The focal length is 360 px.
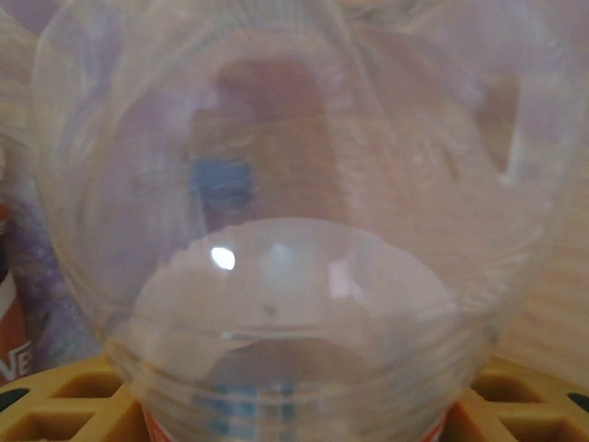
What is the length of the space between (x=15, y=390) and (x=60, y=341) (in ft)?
0.446

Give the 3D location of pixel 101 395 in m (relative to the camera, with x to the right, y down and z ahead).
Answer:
(-0.039, 0.036, 0.074)

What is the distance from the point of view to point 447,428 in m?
0.063

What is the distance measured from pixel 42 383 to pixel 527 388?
8.9 cm

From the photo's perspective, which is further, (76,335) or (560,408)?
(76,335)

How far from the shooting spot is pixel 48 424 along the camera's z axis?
0.198ft

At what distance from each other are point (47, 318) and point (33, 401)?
0.456 ft

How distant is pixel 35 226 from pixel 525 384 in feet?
0.646

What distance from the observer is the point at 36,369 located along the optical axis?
0.174 m

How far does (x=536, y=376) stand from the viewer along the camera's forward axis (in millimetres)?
69

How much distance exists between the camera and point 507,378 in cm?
6.9

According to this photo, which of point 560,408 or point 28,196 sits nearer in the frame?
point 560,408

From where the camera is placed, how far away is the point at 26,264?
16.9 centimetres

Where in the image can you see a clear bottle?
[294, 230]

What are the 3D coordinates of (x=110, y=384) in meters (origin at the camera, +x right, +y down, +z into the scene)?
(-0.037, 0.034, 0.073)

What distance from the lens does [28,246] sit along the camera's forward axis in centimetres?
16.9

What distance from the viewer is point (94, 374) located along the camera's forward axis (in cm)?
7.2
